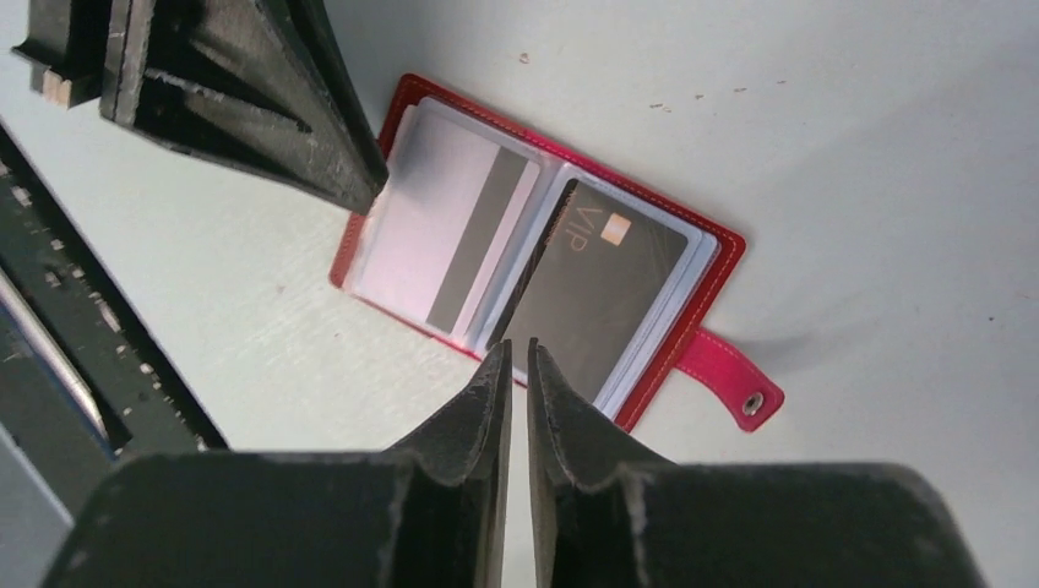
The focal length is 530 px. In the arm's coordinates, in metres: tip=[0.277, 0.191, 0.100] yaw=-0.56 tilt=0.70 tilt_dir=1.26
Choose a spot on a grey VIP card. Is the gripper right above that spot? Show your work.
Grey VIP card: pixel (608, 251)
Going straight down, the gripper lands at: (555, 295)
Offset right in the picture ≈ 0.021 m
Offset up in the picture ≈ 0.019 m
Picture right, in the arm's axes = (cos(yaw), sin(yaw)) = (cos(-0.56), sin(-0.56)) = (0.847, -0.531)
Picture up, in the arm's axes = (-sin(yaw), cos(yaw)) = (0.531, 0.847)
Move = offset right · picture right + offset up · picture up = 0.021 · (0.847, -0.531) + 0.019 · (0.531, 0.847) = (0.028, 0.005) m
Goal = tip + move = (0.277, 0.191) + (0.028, 0.005) = (0.305, 0.196) m
Distance to move = √(0.028² + 0.005²) = 0.028 m
Lined up (within 0.02 m)? 0.028 ≥ 0.02, so no
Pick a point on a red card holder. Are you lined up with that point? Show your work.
Red card holder: pixel (694, 354)
Going straight down, the gripper lands at: (555, 295)
Offset right in the picture ≈ 0.060 m
Offset up in the picture ≈ -0.025 m
Picture right, in the arm's axes = (cos(yaw), sin(yaw)) = (cos(-0.56), sin(-0.56)) = (0.847, -0.531)
Picture up, in the arm's axes = (-sin(yaw), cos(yaw)) = (0.531, 0.847)
Move = offset right · picture right + offset up · picture up = 0.060 · (0.847, -0.531) + (-0.025) · (0.531, 0.847) = (0.038, -0.053) m
Goal = tip + move = (0.277, 0.191) + (0.038, -0.053) = (0.315, 0.138) m
Distance to move = √(0.038² + (-0.053)²) = 0.065 m
Lined up (within 0.02 m)? 0.065 ≥ 0.02, so no
